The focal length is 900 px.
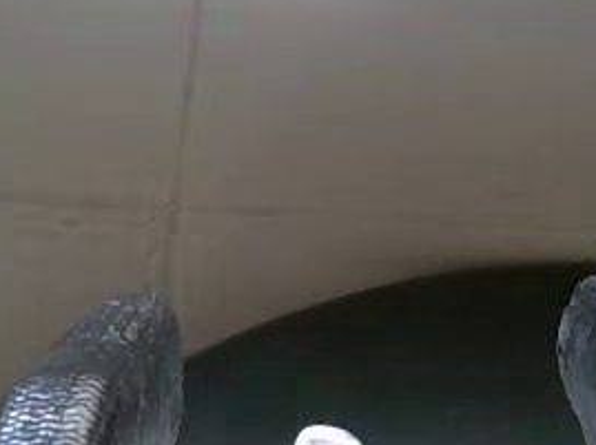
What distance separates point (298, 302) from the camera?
0.357 m

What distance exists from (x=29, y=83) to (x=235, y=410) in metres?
0.121

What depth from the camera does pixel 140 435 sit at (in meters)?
0.078

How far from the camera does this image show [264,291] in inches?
13.85

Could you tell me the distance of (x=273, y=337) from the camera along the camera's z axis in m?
0.285

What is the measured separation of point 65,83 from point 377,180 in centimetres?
11.5

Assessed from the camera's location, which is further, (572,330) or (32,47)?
(32,47)

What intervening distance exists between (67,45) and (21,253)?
8.3cm

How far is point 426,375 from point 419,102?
0.311 feet

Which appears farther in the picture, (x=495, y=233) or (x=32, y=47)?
(x=495, y=233)

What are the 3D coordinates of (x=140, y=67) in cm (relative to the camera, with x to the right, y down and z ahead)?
(-5.0, -4.9, 28.7)

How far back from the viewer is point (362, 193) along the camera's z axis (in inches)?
13.06

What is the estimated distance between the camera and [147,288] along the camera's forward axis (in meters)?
0.341

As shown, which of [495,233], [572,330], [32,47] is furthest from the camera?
[495,233]

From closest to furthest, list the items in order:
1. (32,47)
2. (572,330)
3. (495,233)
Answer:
(572,330), (32,47), (495,233)

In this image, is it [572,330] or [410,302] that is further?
[410,302]

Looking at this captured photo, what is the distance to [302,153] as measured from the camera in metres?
0.318

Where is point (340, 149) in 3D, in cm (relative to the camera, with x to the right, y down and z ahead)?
(1.5, -2.5, 31.9)

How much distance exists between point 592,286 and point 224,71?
21.0 cm

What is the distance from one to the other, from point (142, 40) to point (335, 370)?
0.388 ft

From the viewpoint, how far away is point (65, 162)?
0.991 feet

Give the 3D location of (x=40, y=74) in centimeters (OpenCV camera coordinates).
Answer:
(-8.0, -4.6, 28.1)

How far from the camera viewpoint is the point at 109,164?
30.6 centimetres
